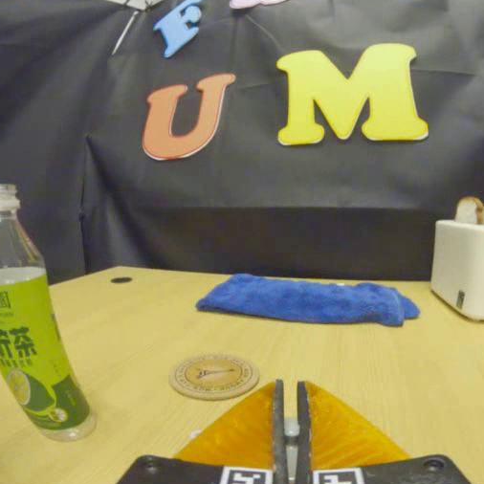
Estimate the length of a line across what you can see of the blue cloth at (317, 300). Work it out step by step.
True size ≈ 36.8 cm
Opposite edges: (208, 293), (417, 307)
Size in the image = √((417 - 208)² + (307 - 293)²) = 209 px
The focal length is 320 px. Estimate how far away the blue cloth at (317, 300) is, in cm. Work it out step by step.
Distance from the camera = focal length × true size / size in the image = 320 × 36.8 / 209 = 56.3 cm
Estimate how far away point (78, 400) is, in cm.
18.4
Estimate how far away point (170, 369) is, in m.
0.319
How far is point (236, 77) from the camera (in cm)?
74.2
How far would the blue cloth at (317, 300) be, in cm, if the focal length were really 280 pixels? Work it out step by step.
Distance from the camera = focal length × true size / size in the image = 280 × 36.8 / 209 = 49.3 cm
